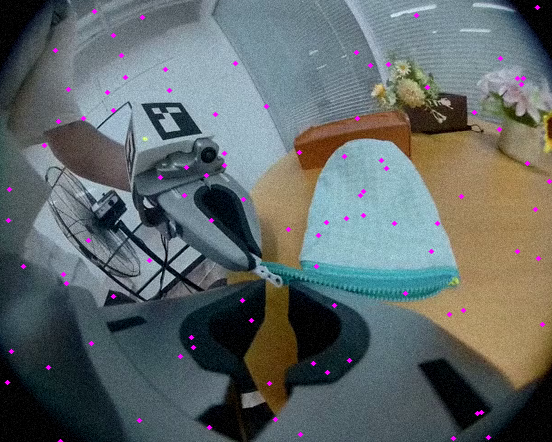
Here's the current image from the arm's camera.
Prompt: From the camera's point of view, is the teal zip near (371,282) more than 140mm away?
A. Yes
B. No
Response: B. No

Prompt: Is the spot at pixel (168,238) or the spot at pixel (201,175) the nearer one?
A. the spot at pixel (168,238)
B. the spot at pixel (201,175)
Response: B. the spot at pixel (201,175)

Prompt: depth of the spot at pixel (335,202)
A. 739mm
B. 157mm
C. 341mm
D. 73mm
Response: B. 157mm

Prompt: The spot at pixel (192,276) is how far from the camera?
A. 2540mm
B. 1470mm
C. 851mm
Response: B. 1470mm

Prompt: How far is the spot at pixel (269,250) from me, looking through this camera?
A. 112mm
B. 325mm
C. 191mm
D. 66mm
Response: C. 191mm

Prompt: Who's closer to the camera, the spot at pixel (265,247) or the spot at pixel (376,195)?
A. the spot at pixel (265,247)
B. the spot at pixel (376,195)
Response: B. the spot at pixel (376,195)

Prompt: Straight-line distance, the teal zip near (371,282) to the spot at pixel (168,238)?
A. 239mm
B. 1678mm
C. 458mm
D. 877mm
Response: A. 239mm

